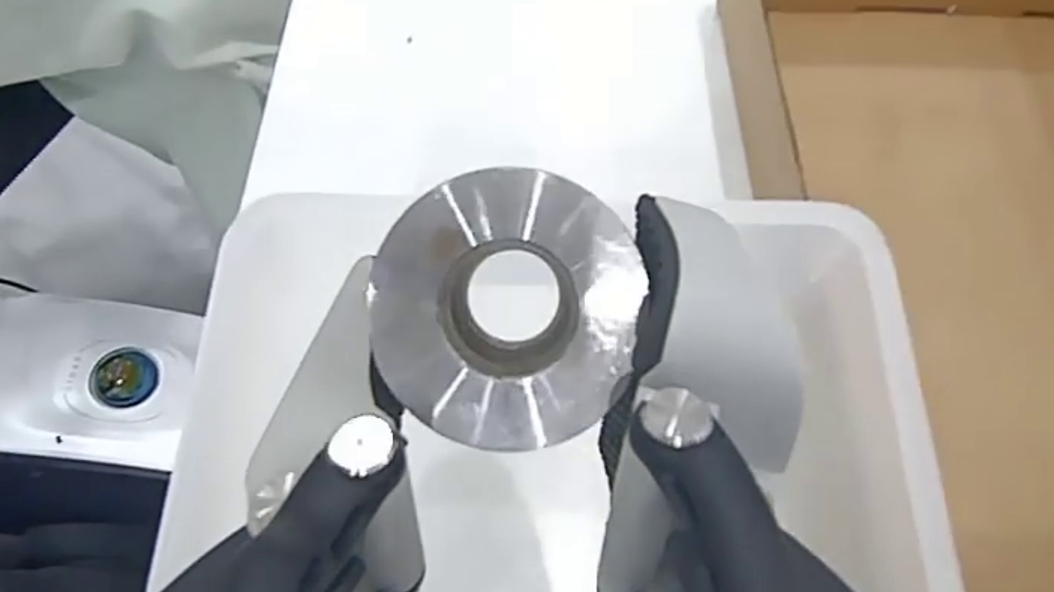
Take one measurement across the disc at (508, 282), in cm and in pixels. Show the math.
Actual size ~ 4.0 cm
Edge pixels: (474, 445), (532, 169)
Size in pixels = sqrt((532 - 474)**2 + (445 - 169)**2) = 282 px
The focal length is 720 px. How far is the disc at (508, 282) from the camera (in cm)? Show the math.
Depth = focal length * actual size / size in pixels = 720 * 4.0 / 282 = 10.2 cm
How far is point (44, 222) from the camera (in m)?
1.02
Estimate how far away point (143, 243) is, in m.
1.01
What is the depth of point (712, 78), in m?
0.37
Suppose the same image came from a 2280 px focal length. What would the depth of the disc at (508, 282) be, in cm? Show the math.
Depth = focal length * actual size / size in pixels = 2280 * 4.0 / 282 = 32.3 cm
